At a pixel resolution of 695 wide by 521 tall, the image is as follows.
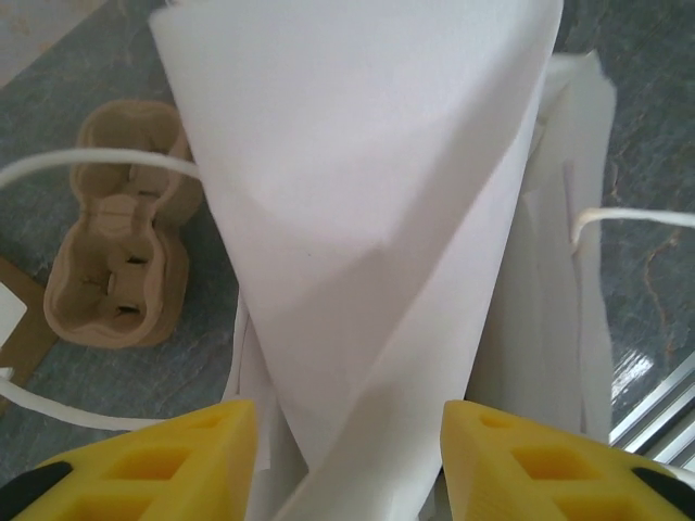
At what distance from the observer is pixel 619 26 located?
43.1 cm

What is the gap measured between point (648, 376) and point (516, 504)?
0.401 m

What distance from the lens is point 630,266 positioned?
0.386m

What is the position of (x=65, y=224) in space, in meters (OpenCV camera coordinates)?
(-0.298, -0.040, 0.456)

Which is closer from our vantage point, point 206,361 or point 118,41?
point 206,361

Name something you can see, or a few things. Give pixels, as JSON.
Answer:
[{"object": "creased white paper bag", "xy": [358, 217]}]

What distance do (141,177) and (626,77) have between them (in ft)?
1.590

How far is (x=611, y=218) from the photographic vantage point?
0.396 metres

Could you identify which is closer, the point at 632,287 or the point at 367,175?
the point at 367,175

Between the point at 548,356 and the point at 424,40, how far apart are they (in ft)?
0.420

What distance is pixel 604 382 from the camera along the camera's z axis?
0.449 feet

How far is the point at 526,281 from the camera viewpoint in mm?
205

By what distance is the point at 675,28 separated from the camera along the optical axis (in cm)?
42.4

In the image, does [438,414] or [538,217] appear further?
[538,217]

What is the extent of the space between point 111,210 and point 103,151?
0.199ft

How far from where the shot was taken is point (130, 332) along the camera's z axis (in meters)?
0.342

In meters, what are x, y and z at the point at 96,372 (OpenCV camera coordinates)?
(-0.245, 0.111, 0.421)

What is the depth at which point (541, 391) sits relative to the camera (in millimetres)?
177
